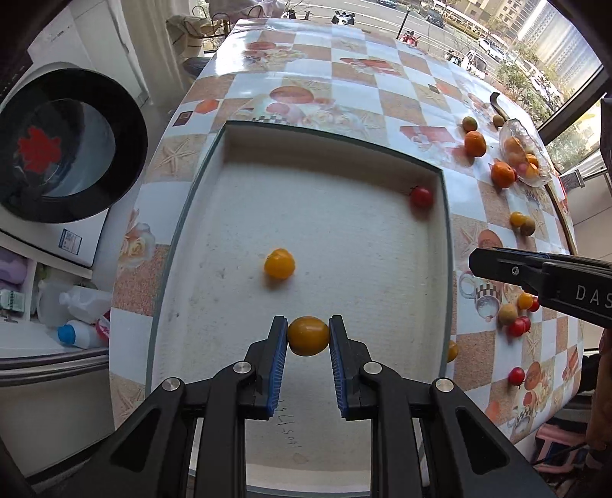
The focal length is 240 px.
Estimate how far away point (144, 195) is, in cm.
18.9
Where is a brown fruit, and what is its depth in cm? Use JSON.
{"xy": [507, 315], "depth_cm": 18.5}
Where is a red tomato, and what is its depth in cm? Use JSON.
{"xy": [421, 197], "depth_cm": 19.8}
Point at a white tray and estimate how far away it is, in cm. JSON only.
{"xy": [328, 197], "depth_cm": 20.2}
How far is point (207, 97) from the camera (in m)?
0.226
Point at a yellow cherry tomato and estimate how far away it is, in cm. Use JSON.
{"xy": [306, 332], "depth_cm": 11.3}
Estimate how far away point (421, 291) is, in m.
0.191
